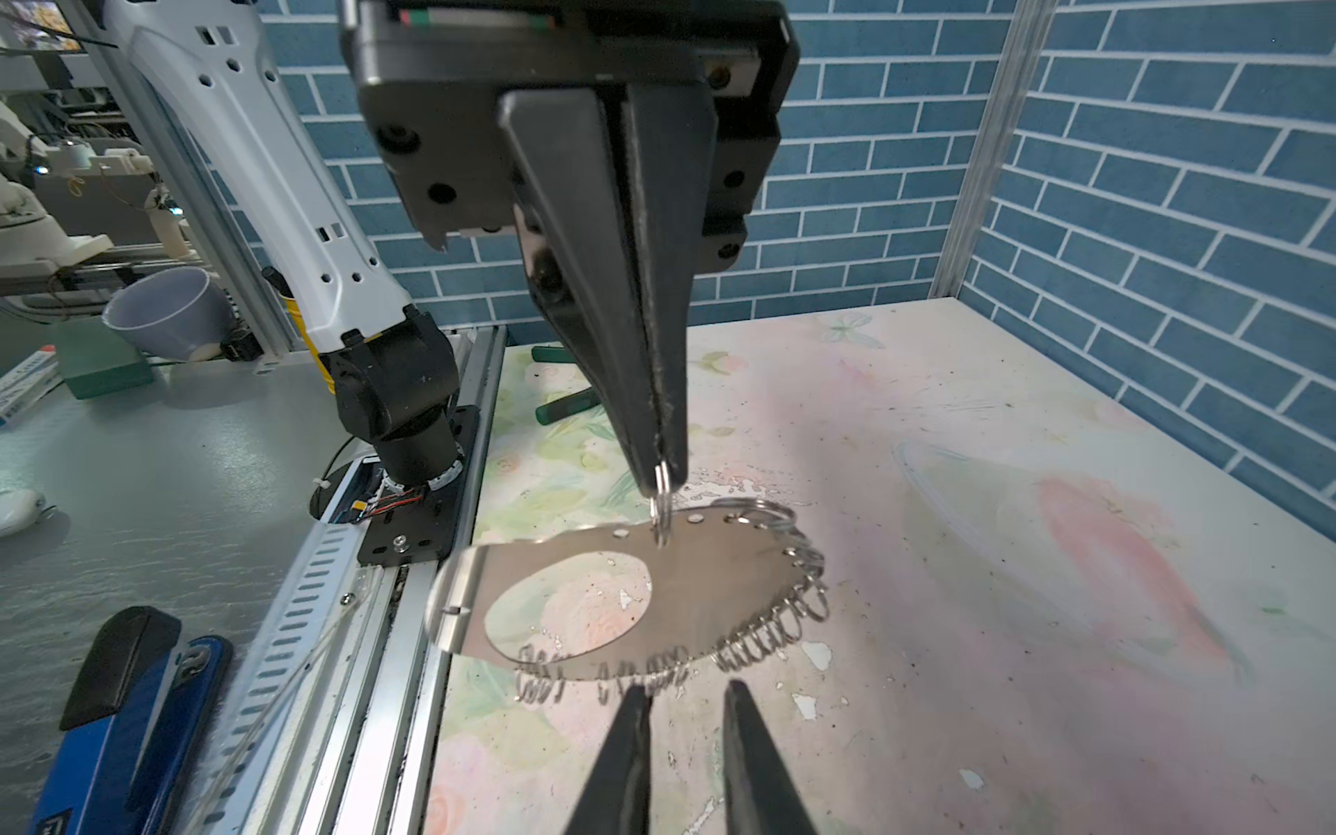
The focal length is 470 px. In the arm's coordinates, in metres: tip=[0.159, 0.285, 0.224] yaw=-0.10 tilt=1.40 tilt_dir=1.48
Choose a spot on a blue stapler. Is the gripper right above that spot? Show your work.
Blue stapler: at (130, 721)
Where the gripper would land: below the image
Offset right in the image ≈ -0.301 m
Offset up in the image ≈ 0.069 m
Image right, in the arm's axes = (cos(yaw), sin(yaw)) = (cos(-0.10), sin(-0.10)) = (0.995, -0.100)
Image up, in the arm's axes = (-sin(yaw), cos(yaw)) = (0.100, 0.995)
Move = offset right × image right + offset up × image up = -0.301 × (0.995, -0.100) + 0.069 × (0.100, 0.995) = (-0.293, 0.099) m
Target = tip + move = (0.159, 0.285) + (-0.293, 0.099) = (-0.134, 0.384) m
Length of the move = √((-0.293)² + 0.099²) = 0.309 m
Lined up (within 0.02 m)? 0.309 ≥ 0.02, so no
